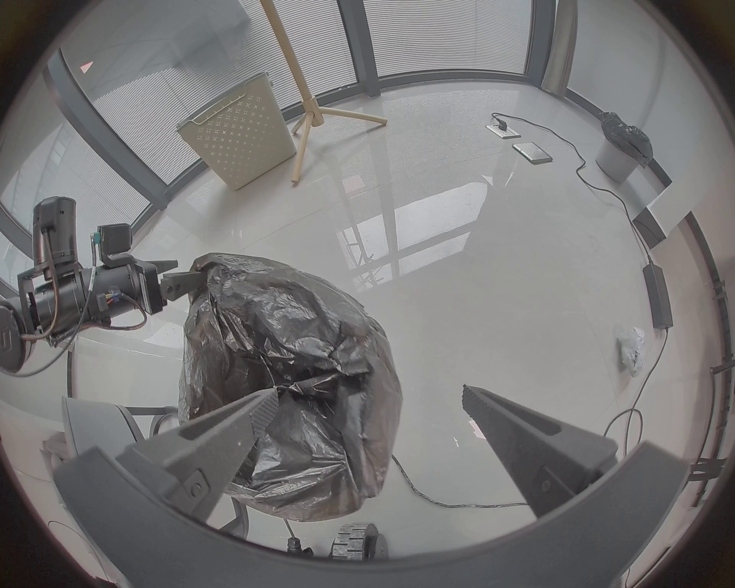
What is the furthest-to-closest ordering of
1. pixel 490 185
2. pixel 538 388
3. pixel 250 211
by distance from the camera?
pixel 250 211
pixel 490 185
pixel 538 388

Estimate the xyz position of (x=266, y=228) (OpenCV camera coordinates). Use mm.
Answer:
(-312, -202, 559)

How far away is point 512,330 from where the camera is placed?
345mm

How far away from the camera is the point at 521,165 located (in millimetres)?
491

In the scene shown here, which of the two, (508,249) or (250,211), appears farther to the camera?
(250,211)

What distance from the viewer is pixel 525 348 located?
32.8 cm

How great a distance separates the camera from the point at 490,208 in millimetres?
452

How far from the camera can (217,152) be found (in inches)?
20.14

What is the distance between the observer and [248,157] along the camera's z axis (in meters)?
0.596

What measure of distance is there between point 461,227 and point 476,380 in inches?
13.73

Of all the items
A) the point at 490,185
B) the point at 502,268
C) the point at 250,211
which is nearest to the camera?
the point at 502,268

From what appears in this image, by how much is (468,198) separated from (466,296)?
28.7cm

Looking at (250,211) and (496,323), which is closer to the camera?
(496,323)

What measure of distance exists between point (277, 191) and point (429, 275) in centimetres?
58.6

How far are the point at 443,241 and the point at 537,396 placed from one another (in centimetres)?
39.3

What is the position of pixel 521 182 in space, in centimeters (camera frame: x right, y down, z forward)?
(47.6, -34.3, 46.6)

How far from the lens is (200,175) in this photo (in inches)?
34.28

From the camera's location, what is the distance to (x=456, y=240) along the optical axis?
0.436 metres

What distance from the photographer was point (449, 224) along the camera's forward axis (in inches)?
17.87

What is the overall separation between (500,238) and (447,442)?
0.462 meters

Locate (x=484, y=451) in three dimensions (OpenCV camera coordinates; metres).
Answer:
(0.221, 0.296, 0.277)

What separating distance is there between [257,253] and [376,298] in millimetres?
384

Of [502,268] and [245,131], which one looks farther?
[245,131]
